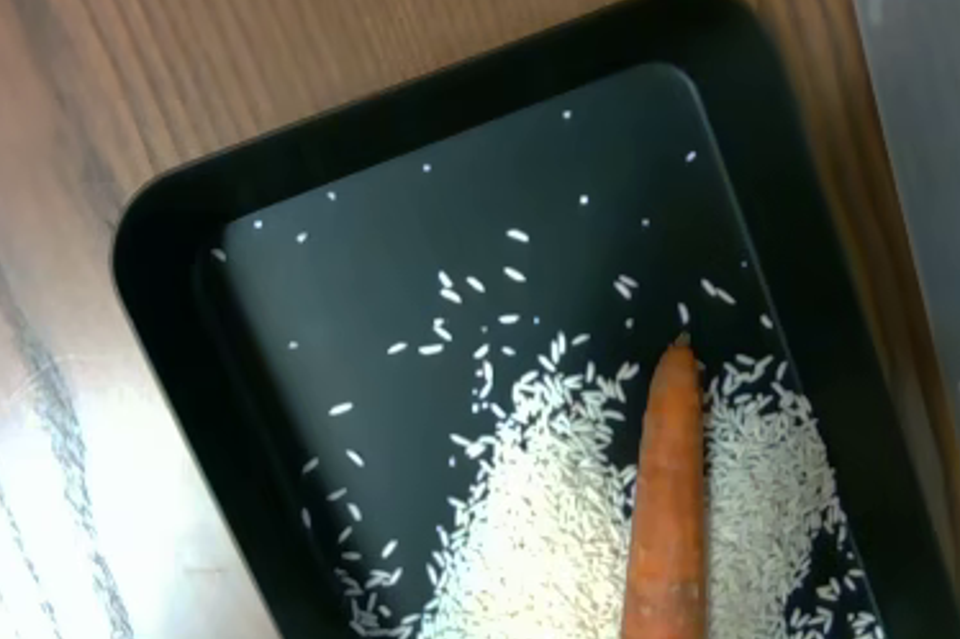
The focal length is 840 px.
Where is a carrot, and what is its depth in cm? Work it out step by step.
Location: (666, 612)
Opposite edges: (632, 545), (704, 545)
Size in pixels = 704 - 632 = 72 px
Actual size ~ 2.2 cm
Distance = focal length * actual size / size in pixels = 840 * 2.2 / 72 = 25.7 cm
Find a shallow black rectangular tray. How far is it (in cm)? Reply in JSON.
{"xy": [673, 47], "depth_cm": 25.5}
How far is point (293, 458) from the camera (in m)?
0.260
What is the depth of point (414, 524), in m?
0.267
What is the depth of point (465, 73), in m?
0.221
